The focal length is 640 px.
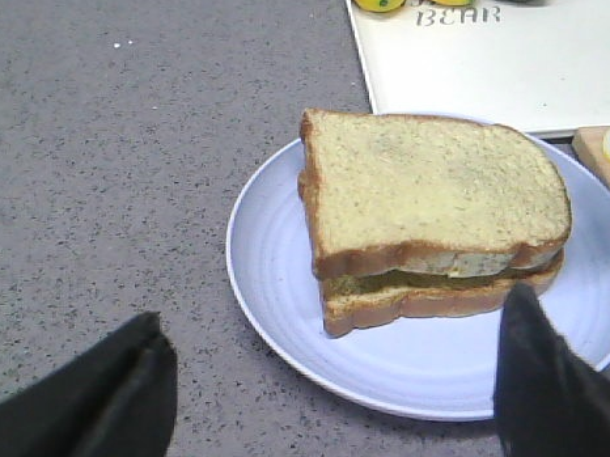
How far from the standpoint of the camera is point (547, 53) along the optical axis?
20.94 inches

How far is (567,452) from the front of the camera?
0.09 meters

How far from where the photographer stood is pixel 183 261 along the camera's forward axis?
0.39 metres

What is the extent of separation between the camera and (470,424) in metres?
0.31

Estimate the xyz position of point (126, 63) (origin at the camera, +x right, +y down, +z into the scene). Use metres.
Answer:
(-0.147, -0.137, 0.544)

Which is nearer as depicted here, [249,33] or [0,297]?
[0,297]

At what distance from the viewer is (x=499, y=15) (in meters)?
0.58

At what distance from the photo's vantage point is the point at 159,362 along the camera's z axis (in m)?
0.10

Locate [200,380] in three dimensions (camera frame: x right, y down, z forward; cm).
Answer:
(-5.2, 7.6, 32.8)

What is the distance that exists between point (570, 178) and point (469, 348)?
13.3cm

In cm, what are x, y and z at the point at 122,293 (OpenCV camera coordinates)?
(-10.2, 3.7, 37.0)

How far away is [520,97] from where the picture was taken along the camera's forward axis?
1.599ft

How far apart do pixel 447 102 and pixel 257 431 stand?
29.4cm

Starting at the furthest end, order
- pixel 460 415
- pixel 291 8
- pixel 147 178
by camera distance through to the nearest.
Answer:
pixel 291 8 > pixel 147 178 > pixel 460 415

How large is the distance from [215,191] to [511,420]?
1.126 ft

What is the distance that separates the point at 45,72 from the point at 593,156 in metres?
0.42

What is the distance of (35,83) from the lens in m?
0.53

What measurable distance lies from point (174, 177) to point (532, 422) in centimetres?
37.1

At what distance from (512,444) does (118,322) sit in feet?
0.94

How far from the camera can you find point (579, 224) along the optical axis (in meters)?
0.37

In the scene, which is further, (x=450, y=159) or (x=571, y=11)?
(x=571, y=11)

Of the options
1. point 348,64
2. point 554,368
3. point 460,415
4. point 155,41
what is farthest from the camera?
point 155,41

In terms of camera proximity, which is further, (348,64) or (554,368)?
(348,64)
